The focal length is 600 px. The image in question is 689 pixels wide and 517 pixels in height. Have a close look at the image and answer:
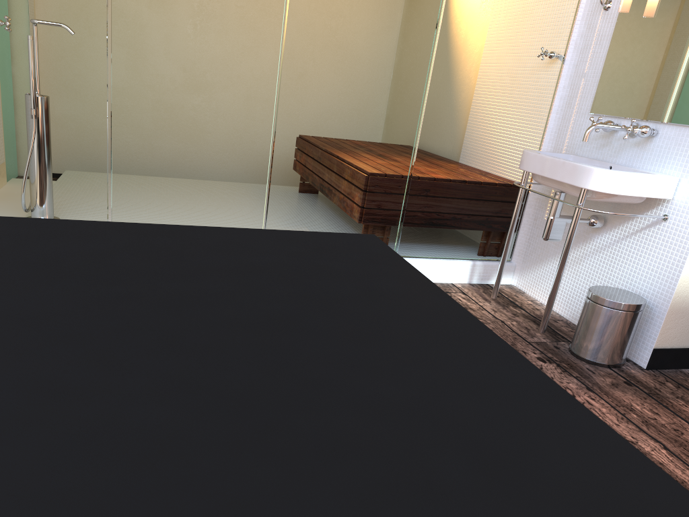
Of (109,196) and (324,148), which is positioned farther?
(109,196)

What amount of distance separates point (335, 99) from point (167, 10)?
78cm

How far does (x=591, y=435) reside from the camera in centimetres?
32

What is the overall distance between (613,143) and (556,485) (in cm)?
267

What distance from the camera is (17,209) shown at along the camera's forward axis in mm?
2490

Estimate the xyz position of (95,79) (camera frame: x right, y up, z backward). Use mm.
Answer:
(-1002, 814, -2397)

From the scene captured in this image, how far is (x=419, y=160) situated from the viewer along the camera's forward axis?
2.90 meters

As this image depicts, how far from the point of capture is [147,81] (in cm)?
245

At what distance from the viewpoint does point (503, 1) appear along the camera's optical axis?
2.74 m

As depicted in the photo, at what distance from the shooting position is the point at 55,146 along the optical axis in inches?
96.1

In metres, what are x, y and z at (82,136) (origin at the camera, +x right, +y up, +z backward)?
(-1.08, 0.60, -2.46)

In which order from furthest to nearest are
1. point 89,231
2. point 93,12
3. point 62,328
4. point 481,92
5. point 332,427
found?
point 481,92, point 93,12, point 89,231, point 62,328, point 332,427

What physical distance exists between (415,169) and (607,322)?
3.76 ft

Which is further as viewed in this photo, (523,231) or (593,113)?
(523,231)

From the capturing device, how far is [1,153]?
2.40m

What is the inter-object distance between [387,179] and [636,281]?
3.92 ft

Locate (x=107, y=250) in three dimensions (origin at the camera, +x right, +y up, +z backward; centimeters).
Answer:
(-21, 3, -53)

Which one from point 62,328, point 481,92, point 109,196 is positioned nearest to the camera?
point 62,328

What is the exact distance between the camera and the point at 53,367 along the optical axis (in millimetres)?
322

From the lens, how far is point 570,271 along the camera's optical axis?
2848 mm

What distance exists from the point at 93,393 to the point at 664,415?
7.11ft

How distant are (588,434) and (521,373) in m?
0.07

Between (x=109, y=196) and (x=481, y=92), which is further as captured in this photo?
(x=109, y=196)
